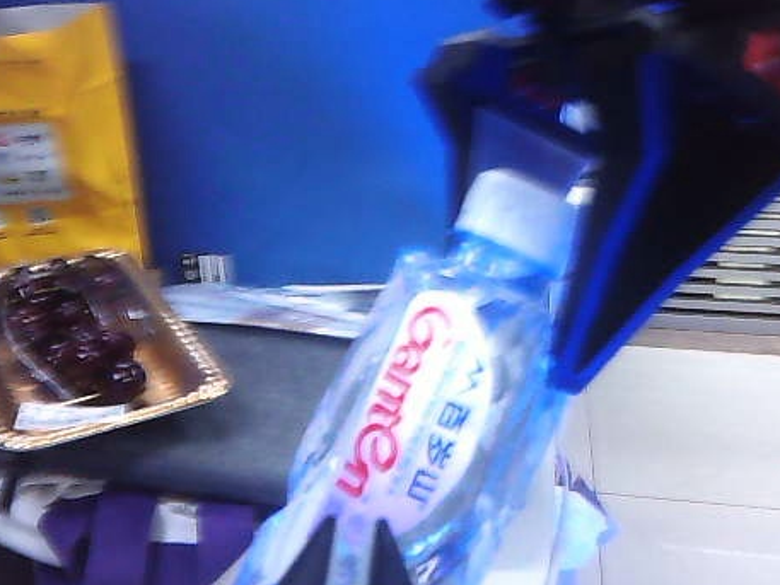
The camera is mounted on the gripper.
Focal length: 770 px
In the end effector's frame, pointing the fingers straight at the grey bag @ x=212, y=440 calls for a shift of 132 mm to the left and 281 mm down.
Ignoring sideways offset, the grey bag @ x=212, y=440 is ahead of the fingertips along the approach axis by 296 mm.
